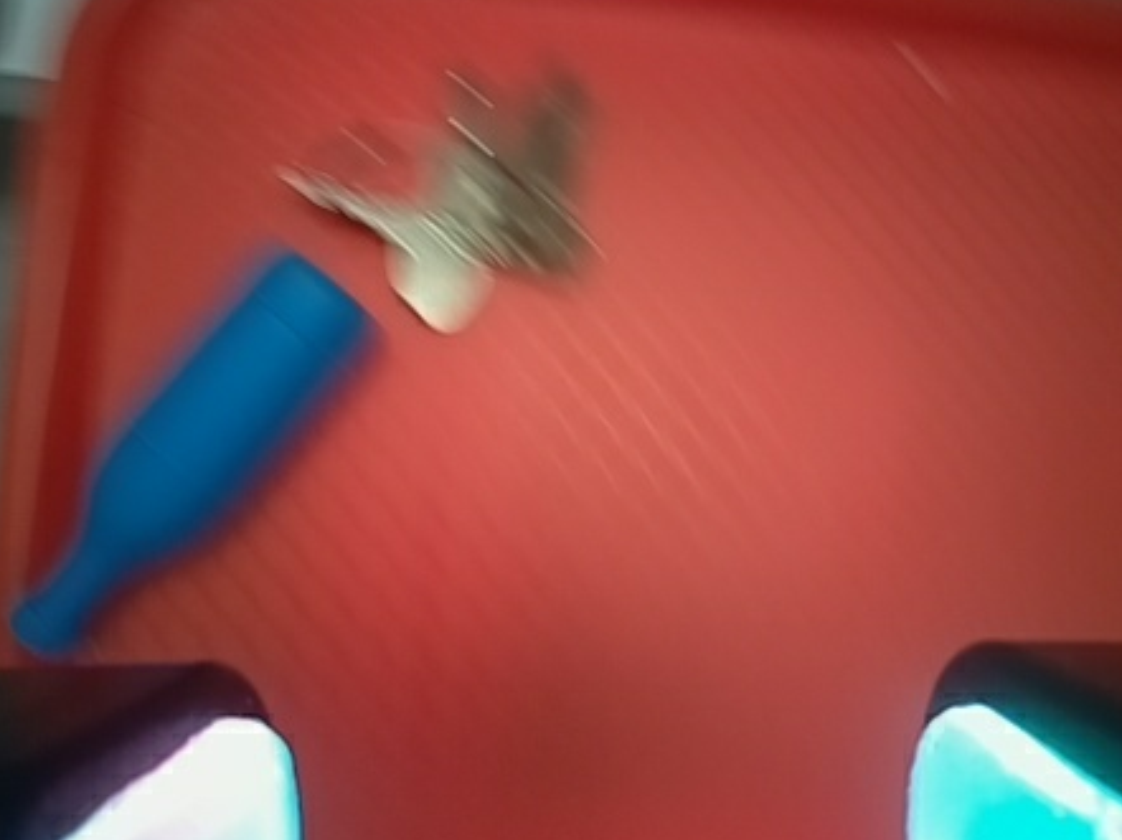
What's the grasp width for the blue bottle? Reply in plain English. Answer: Approximately 33 millimetres.
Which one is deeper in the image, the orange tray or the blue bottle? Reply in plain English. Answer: Probably the orange tray.
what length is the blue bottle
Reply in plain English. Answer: It comes to about 125 millimetres.
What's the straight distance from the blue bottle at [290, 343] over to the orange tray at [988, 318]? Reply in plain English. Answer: Just about 211 millimetres.
